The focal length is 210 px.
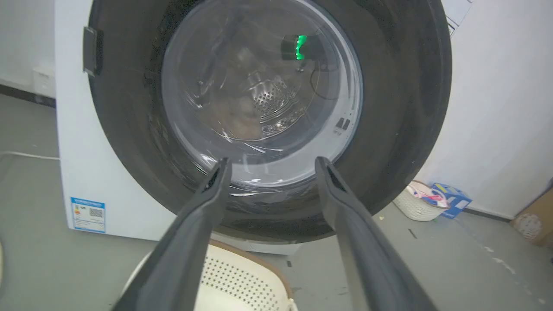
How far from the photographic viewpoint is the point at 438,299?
2.533ft

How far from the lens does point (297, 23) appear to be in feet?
1.124

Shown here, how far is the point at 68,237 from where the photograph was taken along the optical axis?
0.491 meters

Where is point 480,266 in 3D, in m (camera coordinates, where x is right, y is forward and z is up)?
(1.137, 1.092, -0.636)

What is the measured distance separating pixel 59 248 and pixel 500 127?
2.147 meters

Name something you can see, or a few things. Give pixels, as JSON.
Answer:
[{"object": "door", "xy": [398, 108]}]

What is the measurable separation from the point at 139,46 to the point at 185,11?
86 millimetres

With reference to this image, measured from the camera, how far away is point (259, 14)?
333 millimetres

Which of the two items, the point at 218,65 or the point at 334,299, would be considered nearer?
the point at 218,65

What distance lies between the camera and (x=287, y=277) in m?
0.645

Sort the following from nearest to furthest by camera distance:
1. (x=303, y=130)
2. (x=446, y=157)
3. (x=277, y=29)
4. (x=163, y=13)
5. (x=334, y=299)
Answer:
(x=163, y=13) < (x=277, y=29) < (x=303, y=130) < (x=334, y=299) < (x=446, y=157)

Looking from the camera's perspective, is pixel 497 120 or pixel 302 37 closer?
pixel 302 37

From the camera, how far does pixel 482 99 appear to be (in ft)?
3.835

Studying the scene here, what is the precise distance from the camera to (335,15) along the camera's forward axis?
31.7 centimetres

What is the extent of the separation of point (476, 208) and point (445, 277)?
45.64 inches

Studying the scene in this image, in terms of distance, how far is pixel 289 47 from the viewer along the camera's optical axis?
0.372 metres

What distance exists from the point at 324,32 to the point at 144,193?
19.03 inches

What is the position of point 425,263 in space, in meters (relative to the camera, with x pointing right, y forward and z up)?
(0.702, 0.952, -0.526)
